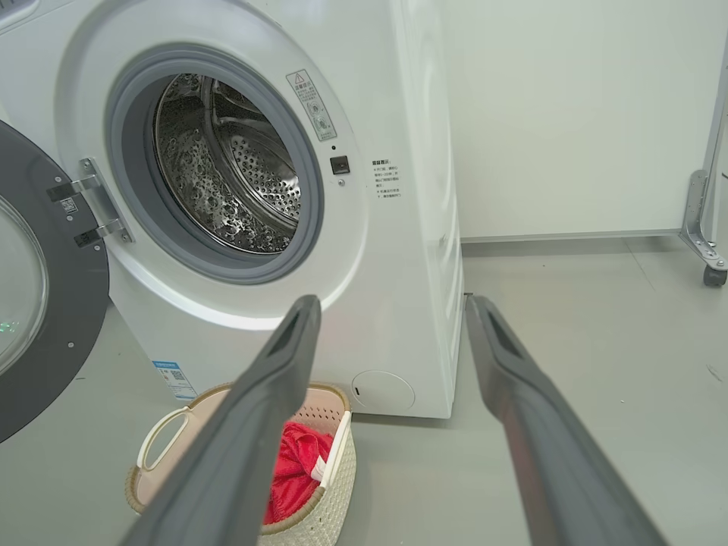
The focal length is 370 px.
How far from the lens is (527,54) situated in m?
0.773

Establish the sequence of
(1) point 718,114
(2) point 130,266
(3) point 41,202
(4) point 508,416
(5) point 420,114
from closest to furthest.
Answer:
(4) point 508,416 < (5) point 420,114 < (3) point 41,202 < (2) point 130,266 < (1) point 718,114

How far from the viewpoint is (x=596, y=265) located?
0.944 meters

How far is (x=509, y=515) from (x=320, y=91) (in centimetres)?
56.7

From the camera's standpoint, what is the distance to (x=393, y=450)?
59.2 centimetres

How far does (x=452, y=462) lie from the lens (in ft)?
1.819

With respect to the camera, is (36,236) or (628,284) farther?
(628,284)

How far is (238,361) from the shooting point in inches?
25.01

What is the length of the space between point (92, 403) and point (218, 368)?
0.413m

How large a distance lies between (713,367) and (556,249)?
0.507 meters

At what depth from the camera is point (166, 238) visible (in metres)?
0.563

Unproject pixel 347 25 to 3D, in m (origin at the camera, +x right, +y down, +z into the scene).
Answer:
(-0.016, -0.232, 0.343)

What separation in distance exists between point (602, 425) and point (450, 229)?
1.300 ft

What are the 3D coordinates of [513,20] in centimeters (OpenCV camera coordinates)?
(31.0, -52.6, 74.6)

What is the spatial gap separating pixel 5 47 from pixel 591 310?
1072 millimetres

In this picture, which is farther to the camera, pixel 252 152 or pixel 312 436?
pixel 252 152

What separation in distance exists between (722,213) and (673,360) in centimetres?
71.3

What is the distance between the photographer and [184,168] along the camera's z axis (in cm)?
65.2

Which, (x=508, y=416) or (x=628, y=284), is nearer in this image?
(x=508, y=416)

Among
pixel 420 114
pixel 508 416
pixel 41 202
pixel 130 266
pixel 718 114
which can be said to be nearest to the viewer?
pixel 508 416

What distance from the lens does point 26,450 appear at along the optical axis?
75.0 cm

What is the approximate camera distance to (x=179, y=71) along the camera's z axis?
1.379 ft

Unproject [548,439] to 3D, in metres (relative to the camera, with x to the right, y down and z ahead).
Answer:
(0.032, 0.028, 0.062)
